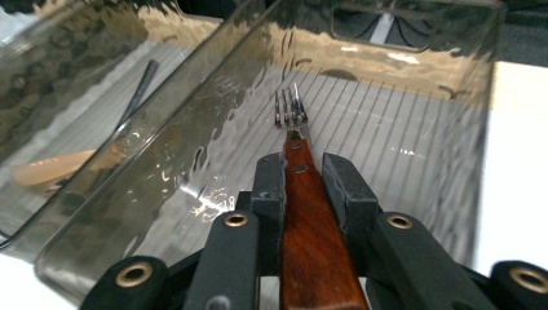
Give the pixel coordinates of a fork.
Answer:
(299, 194)

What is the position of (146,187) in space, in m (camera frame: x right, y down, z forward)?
(-0.071, 0.018, 0.156)

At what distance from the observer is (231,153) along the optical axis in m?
0.229

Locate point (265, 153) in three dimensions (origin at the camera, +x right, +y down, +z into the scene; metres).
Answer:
(-0.006, -0.003, 0.226)

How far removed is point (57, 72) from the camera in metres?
0.263

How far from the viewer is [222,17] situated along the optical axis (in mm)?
303

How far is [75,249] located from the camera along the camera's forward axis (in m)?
0.127

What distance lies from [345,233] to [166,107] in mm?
147

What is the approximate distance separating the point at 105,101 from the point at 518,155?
366mm

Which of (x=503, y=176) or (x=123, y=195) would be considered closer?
(x=123, y=195)

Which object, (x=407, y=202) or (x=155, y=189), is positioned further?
(x=407, y=202)

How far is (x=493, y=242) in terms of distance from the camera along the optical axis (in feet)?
0.548

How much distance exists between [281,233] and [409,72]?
22.7 cm

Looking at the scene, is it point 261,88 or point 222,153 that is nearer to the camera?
point 222,153

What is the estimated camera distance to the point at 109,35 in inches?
11.70

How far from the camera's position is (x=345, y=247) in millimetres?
73

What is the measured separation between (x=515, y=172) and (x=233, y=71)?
8.07 inches

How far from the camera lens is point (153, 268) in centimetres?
5.8
